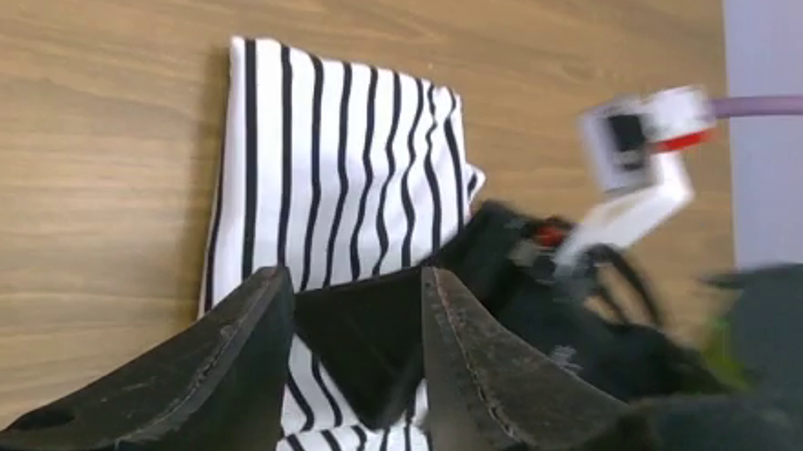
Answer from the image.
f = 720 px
How far off are the gripper fingertips from the striped cloth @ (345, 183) (inches)? Just the number. 9.9
